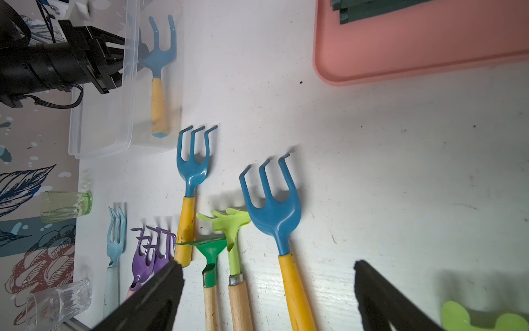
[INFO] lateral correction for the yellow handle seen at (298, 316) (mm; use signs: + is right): +35
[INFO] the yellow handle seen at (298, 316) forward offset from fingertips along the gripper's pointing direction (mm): 44
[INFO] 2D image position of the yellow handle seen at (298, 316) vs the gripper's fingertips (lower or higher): lower
